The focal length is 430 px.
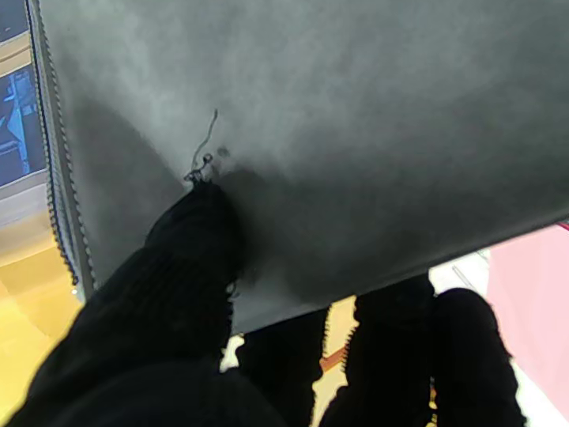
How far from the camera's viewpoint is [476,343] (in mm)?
118

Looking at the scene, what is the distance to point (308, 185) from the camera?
11.0 cm

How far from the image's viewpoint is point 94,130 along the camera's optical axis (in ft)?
0.421

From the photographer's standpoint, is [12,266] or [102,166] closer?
[102,166]

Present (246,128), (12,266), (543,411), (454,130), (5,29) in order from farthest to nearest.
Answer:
(5,29)
(12,266)
(543,411)
(246,128)
(454,130)

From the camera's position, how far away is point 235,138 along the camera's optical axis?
0.119 metres

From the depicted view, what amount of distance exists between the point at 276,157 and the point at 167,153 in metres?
0.035

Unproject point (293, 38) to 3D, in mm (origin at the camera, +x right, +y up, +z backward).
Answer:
(2, 43, -111)

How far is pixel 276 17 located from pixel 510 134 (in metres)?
0.060

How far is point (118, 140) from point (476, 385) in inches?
4.67

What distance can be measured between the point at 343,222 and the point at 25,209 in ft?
1.898

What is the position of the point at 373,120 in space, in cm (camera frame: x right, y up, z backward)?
(2.0, 2.1, -10.4)

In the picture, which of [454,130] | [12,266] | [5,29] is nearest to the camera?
[454,130]

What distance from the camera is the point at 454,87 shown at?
97 mm

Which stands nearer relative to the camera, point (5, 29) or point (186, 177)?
point (186, 177)

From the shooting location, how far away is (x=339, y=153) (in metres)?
0.107

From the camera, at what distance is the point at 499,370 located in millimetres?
116

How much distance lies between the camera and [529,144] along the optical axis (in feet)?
0.304

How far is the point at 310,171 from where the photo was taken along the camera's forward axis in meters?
0.110

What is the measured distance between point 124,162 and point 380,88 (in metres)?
0.074

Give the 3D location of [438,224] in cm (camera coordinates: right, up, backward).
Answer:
(3.3, -0.3, -10.0)

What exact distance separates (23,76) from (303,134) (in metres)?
0.717

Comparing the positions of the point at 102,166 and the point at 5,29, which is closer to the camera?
the point at 102,166
